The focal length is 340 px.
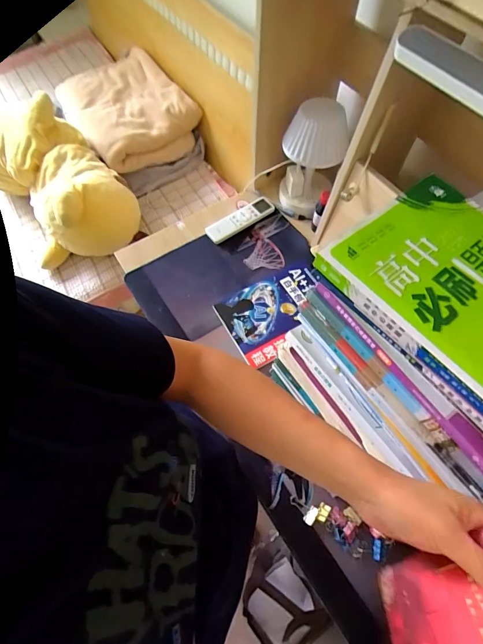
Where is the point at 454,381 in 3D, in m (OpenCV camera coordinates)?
(0.196, 0.054, 0.317)

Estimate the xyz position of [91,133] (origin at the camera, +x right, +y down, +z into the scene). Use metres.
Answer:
(-0.500, -0.630, 1.151)

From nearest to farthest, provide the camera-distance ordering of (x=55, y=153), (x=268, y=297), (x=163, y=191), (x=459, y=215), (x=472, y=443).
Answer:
(x=472, y=443) → (x=459, y=215) → (x=268, y=297) → (x=55, y=153) → (x=163, y=191)

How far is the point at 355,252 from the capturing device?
0.366 metres

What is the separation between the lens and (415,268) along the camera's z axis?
1.184 feet

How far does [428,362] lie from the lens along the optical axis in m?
0.332

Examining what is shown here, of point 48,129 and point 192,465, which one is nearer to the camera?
point 192,465

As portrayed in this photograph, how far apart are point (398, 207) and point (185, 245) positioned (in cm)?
48.2

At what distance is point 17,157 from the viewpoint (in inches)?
39.59

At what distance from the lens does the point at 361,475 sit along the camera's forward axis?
293mm

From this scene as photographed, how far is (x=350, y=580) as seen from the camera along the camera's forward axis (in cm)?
50.6

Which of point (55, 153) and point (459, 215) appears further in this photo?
point (55, 153)

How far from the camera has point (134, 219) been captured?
43.12 inches

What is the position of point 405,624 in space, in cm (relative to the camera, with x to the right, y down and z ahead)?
(12.9, 23.9, 27.2)

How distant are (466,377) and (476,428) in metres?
0.078

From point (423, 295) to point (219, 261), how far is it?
0.482m

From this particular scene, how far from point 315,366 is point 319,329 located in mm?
65

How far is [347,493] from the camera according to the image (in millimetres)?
299

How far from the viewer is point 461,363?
31.3 centimetres

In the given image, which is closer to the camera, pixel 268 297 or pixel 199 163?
pixel 268 297

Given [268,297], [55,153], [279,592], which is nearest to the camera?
[268,297]

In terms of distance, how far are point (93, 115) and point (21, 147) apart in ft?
0.840

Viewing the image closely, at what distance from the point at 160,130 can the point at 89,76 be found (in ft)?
1.080
